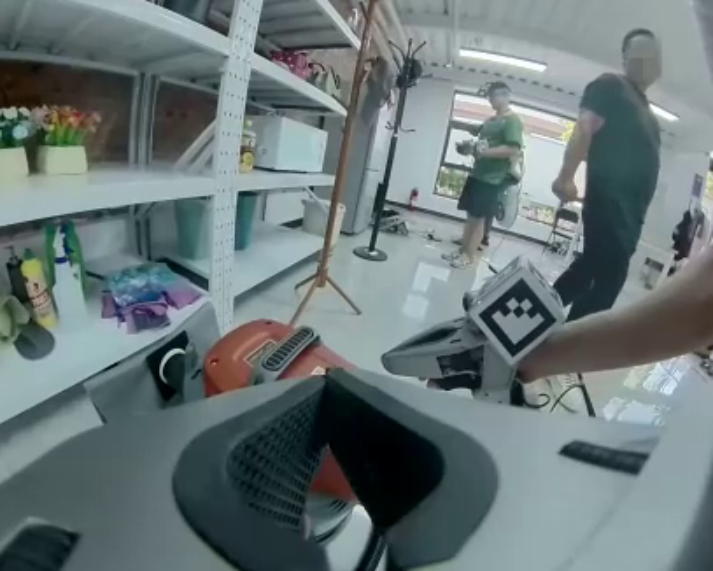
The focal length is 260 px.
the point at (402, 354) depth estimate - 1 ft
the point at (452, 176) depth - 16 ft
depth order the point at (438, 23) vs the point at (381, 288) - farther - The point at (438, 23)
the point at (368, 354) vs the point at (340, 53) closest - The point at (368, 354)
